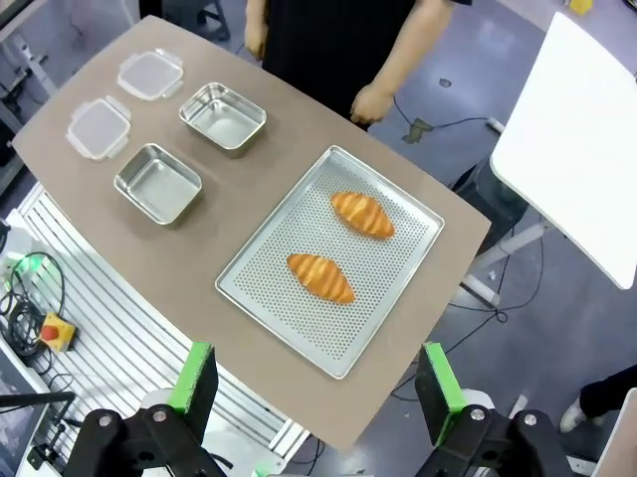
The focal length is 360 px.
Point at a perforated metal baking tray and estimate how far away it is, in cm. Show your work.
Location: (328, 332)
Opposite edges: (272, 213), (394, 302)
Apparent size = √((394 - 272)² + (302 - 213)²) = 151 px
Physical size ≈ 30.7 cm
Depth = focal length × physical size / apparent size = 360 × 30.7 / 151 = 73.2 cm
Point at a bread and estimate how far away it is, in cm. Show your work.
Location: (317, 272)
Opposite edges: (299, 254), (347, 302)
Apparent size = √((347 - 299)² + (302 - 254)²) = 68 px
Physical size ≈ 12.8 cm
Depth = focal length × physical size / apparent size = 360 × 12.8 / 68 = 67.8 cm
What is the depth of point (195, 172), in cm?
75.5
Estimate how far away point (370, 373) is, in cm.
66.2
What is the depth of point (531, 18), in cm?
238.9
